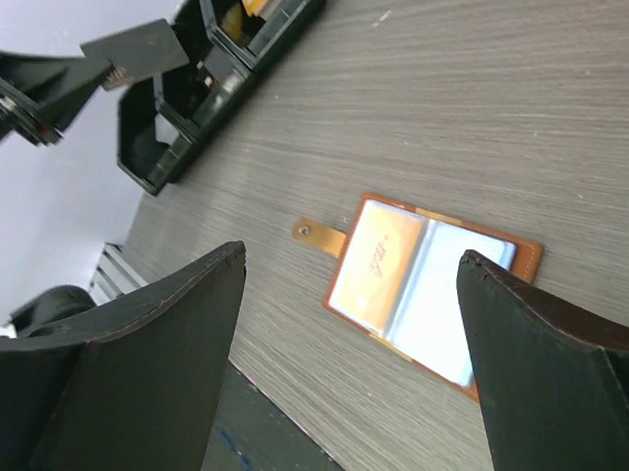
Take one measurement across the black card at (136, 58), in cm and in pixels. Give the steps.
Physical span ≈ 5.0 cm
Endpoints: (127, 30), (143, 78)
Span in pixels = √((143 − 127)² + (78 − 30)²) = 51 px
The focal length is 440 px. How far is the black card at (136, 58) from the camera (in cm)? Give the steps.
Depth = focal length × physical span / span in pixels = 440 × 5.0 / 51 = 43.1 cm
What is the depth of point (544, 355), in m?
0.081
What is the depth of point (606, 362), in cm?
6.1
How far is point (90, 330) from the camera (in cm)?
7.5
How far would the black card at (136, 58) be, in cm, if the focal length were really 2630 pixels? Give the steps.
Depth = focal length × physical span / span in pixels = 2630 × 5.0 / 51 = 257.8 cm
